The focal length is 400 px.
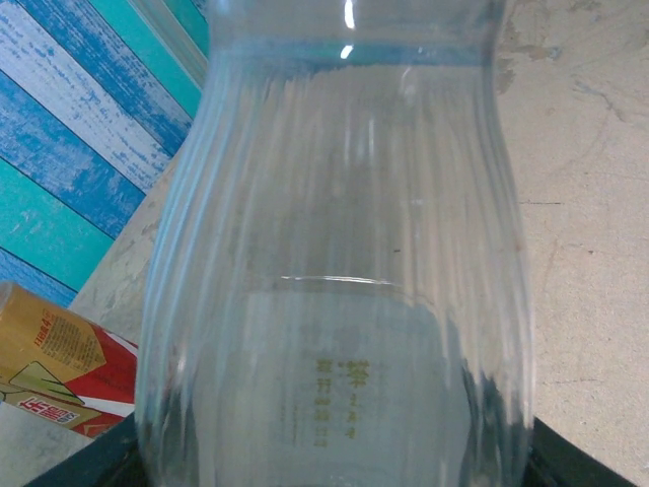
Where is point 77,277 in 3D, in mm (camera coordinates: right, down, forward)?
(-354, 48, 558)

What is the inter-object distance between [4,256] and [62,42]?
32.5 cm

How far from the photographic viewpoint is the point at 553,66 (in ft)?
1.129

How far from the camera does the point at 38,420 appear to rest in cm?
39.7

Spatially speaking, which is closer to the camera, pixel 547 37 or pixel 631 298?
pixel 631 298

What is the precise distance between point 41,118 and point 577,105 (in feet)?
2.104

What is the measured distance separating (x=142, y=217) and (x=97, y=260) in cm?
9.0

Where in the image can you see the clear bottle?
(335, 254)

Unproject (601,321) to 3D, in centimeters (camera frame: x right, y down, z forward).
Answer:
(14.1, 4.0, 20.1)

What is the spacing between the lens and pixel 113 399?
296mm

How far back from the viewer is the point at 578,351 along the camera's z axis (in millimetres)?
198

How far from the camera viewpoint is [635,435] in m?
0.168

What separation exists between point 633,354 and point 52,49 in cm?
74.2

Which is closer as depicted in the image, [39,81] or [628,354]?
[628,354]

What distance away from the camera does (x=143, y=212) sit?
60.1 cm

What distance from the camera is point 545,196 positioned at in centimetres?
26.5

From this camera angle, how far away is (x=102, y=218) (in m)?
0.598
